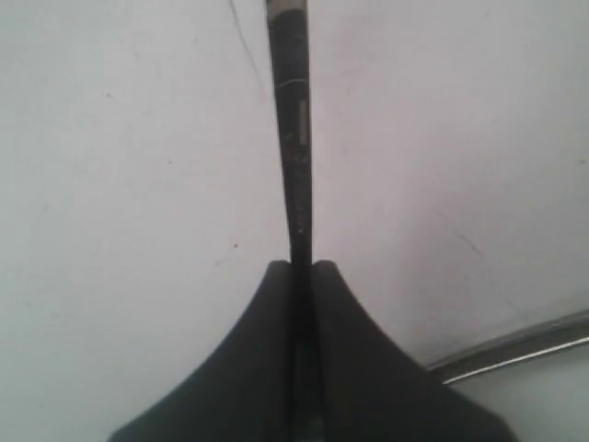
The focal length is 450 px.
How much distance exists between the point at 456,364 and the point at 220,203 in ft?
0.317

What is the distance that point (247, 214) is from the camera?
0.510 feet

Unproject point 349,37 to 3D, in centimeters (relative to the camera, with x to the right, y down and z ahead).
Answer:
(1.8, -5.2, 14.6)

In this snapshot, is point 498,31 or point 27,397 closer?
point 498,31

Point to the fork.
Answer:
[293,138]

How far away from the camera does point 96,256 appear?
16.2cm

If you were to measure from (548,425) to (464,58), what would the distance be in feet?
0.411

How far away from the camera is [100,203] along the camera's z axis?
0.160 m

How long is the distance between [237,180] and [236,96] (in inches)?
1.11

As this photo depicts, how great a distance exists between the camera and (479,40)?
0.142m

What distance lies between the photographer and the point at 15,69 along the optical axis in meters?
0.158

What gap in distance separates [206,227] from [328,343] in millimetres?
86

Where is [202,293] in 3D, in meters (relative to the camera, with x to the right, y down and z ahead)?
(-0.032, 0.032, 0.160)

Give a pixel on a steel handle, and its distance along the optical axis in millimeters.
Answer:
[515, 354], 152 millimeters

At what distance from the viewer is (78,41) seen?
155 millimetres

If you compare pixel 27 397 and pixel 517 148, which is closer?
pixel 517 148

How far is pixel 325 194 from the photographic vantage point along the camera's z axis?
152 millimetres

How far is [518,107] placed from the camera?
0.143 meters
